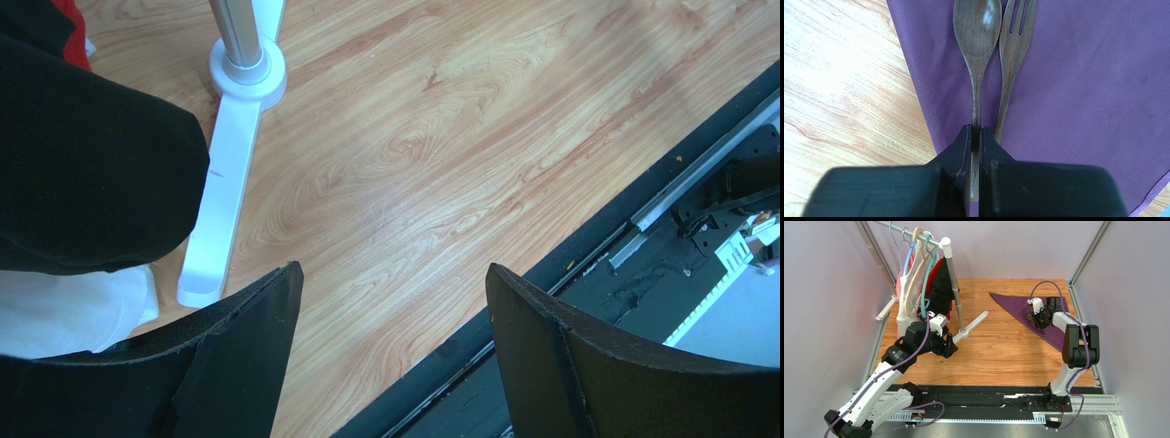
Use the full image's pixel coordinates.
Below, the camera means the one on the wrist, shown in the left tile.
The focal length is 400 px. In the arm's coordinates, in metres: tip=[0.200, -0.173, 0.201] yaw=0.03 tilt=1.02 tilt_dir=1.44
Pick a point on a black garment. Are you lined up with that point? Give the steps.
Black garment: pixel (82, 155)
Spot straight below the gripper: (337, 272)
Gap right in the picture ≈ -0.095 m
Gap up in the picture ≈ 0.031 m
Picture right, in the arm's axes = (cos(yaw), sin(yaw)) = (cos(0.03), sin(0.03)) = (1.000, 0.030)
Picture up, in the arm's axes = (-sin(yaw), cos(yaw)) = (-0.030, 1.000)
Move = gap right · picture right + gap up · picture up = -0.095 · (1.000, 0.030) + 0.031 · (-0.030, 1.000) = (-0.096, 0.028) m
New position = tip + move = (0.200, -0.173) + (-0.096, 0.028) = (0.104, -0.145) m
Distance to move = √((-0.096)² + 0.028²) = 0.100 m
Lined up (within 0.02 m)? 0.100 ≥ 0.02, so no
